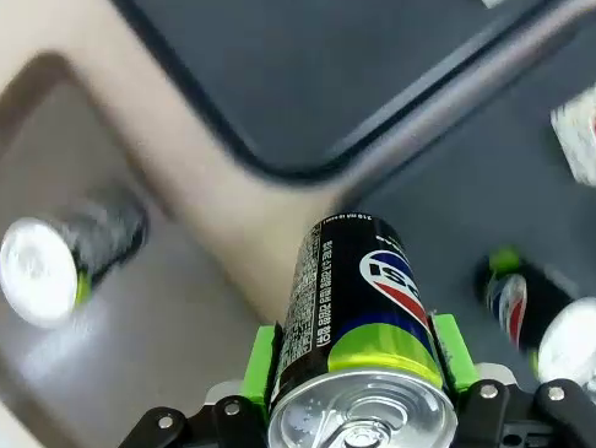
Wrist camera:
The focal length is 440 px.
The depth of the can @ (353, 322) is 0.12 meters.
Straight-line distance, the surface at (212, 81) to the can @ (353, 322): 0.23 meters.
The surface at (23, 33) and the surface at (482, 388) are 0.38 meters apart.
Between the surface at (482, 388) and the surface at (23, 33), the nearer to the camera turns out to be the surface at (482, 388).
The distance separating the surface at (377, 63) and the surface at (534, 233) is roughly 0.18 meters.
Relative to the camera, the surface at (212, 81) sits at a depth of 0.30 meters.
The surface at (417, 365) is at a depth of 0.11 meters.
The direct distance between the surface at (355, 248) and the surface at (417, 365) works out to 0.07 meters.
